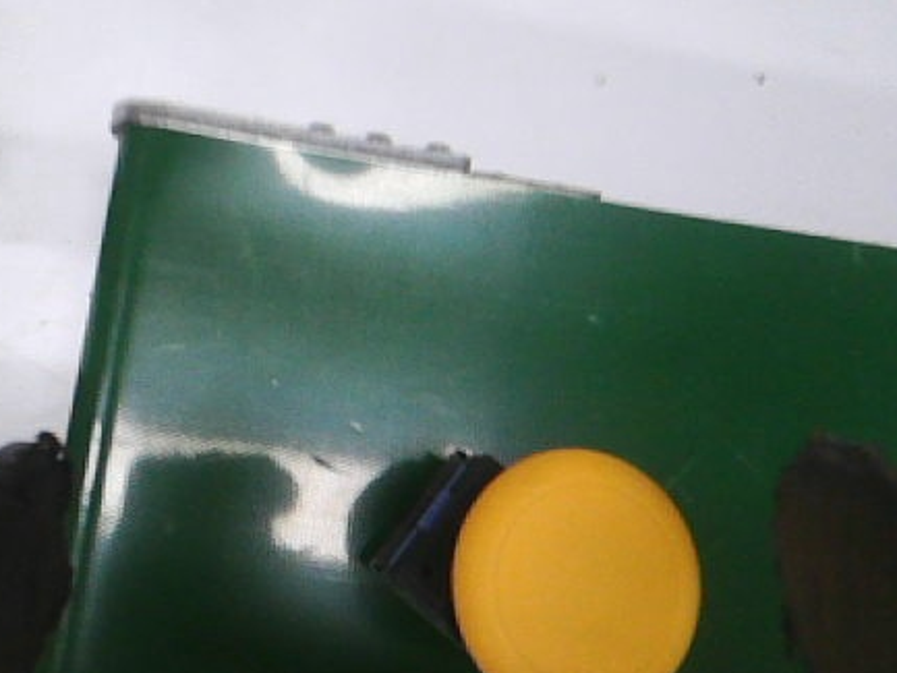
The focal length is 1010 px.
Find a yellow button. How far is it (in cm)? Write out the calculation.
Position in the image: (574, 582)
Opposite edges: (473, 661), (650, 477)
Size in the image = sqrt((650 - 473)^2 + (661 - 477)^2) = 255 px
Physical size: about 4.1 cm
Distance from the camera = focal length * physical size / size in the image = 1010 * 4.1 / 255 = 16.2 cm
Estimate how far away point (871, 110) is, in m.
0.340
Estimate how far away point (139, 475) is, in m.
0.212
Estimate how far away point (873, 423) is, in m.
0.243
